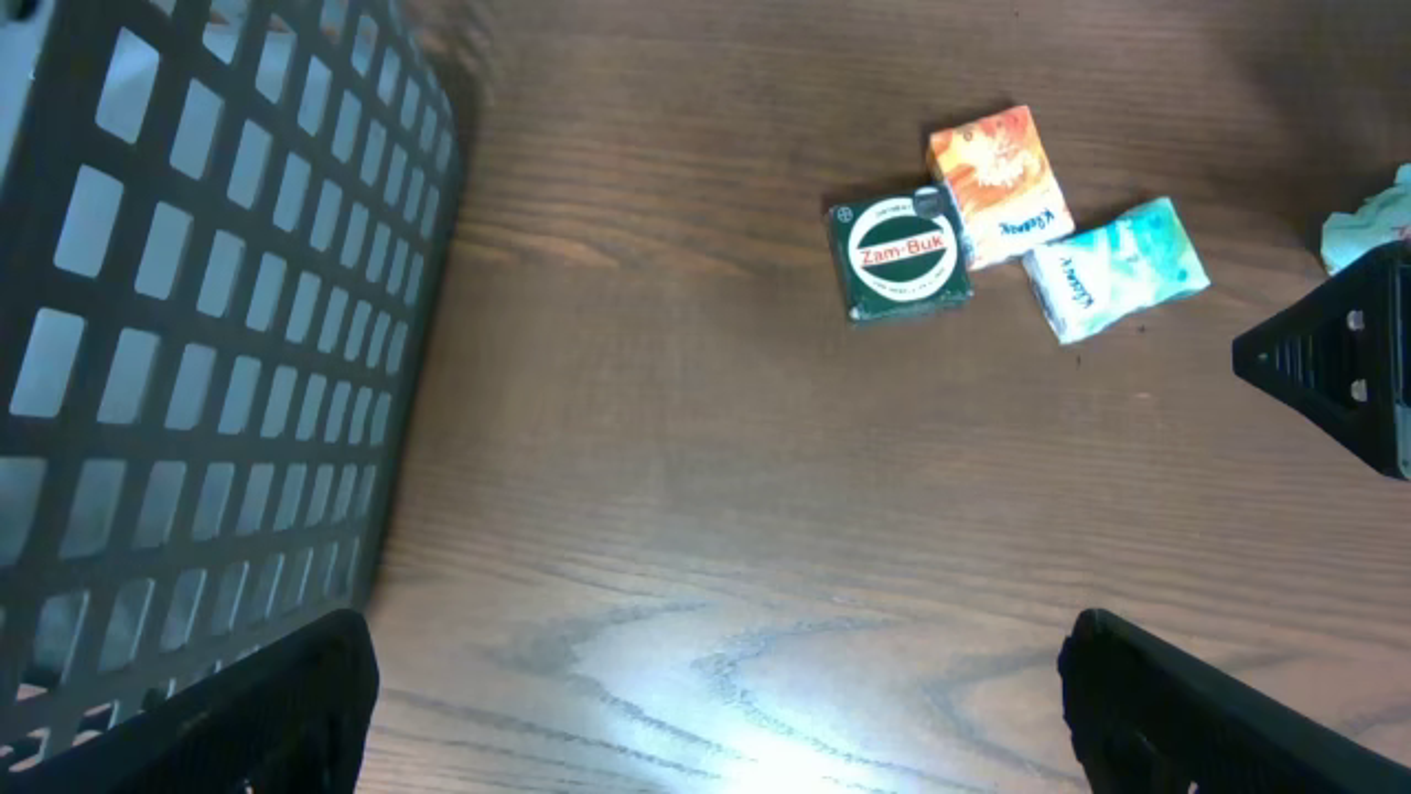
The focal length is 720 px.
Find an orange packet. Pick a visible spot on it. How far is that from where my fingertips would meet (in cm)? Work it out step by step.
Where the fingertips would meet: at (704, 652), depth ≈ 9.5 cm
Orange packet: at (986, 155), depth ≈ 37.2 cm
Forward = object depth - fingertip depth = 37.2 - 9.5 = 27.7 cm
Right of the fingertips ≈ 14.4 cm
Down from the fingertips ≈ -16.0 cm
Distance = √(forward² + right² + down²) = √(27.7² + 14.4² + (-16.0)²) = 35.1 cm
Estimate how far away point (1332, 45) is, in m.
0.394
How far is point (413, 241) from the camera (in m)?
0.349
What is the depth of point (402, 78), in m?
0.307
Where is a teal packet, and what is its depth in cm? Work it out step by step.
Pixel: (1105, 274)
Opposite edges: (1041, 301), (1190, 240)
Apparent size = √((1190 - 1041)² + (301 - 240)²) = 161 px
Actual size ≈ 7.7 cm
Depth = focal length · actual size / apparent size = 720 · 7.7 / 161 = 34.4 cm
